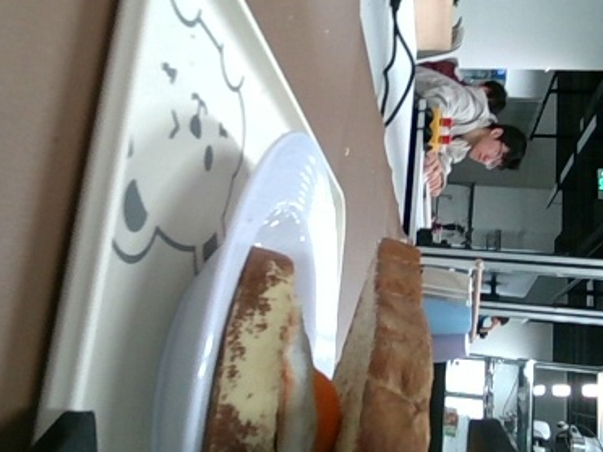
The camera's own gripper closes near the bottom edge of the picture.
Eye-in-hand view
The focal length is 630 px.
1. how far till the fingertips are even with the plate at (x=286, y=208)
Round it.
Approximately 5 in.
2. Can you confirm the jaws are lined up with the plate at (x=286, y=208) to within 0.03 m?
No.
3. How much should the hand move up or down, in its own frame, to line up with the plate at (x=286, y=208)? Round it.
Up 2 in.
